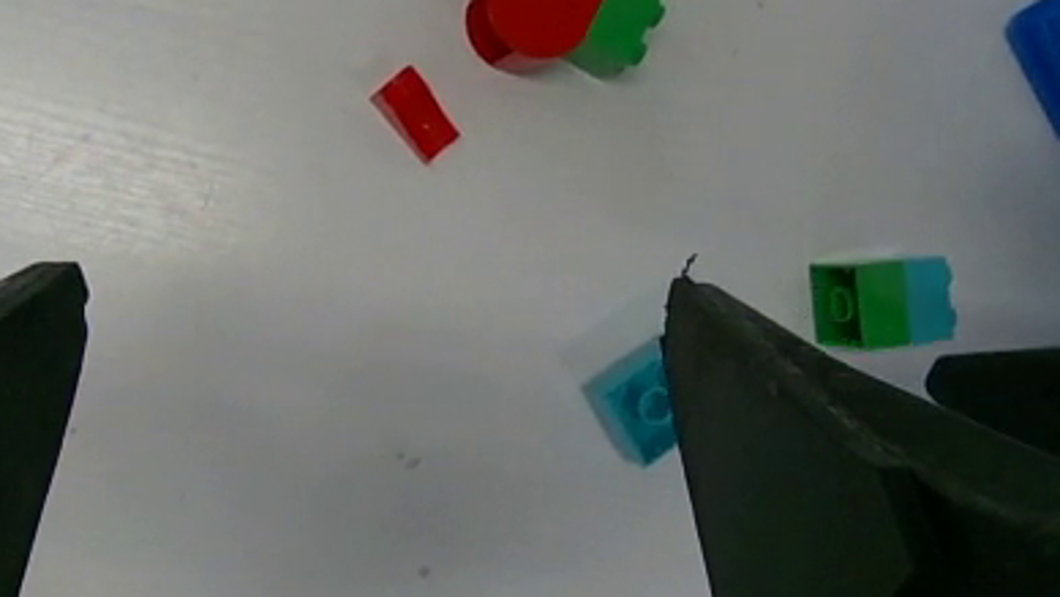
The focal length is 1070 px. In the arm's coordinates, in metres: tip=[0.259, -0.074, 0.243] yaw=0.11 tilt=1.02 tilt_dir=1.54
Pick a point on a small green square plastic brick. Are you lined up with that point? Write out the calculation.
Small green square plastic brick: at (867, 301)
Going straight down, the gripper lands at: (241, 301)
Error right in the image ≈ 0.223 m
Error up in the image ≈ 0.003 m
Image right, in the arm's axes = (cos(yaw), sin(yaw)) = (cos(0.11), sin(0.11)) = (0.994, 0.110)
Image up, in the arm's axes = (-sin(yaw), cos(yaw)) = (-0.110, 0.994)
Move = error right · image right + error up · image up = 0.223 · (0.994, 0.110) + 0.003 · (-0.110, 0.994) = (0.221, 0.028) m
Target = tip + move = (0.259, -0.074) + (0.221, 0.028) = (0.480, -0.046) m
Length of the move = √(0.221² + 0.028²) = 0.223 m
Lined up (within 0.02 m)? 0.223 ≥ 0.02, so no
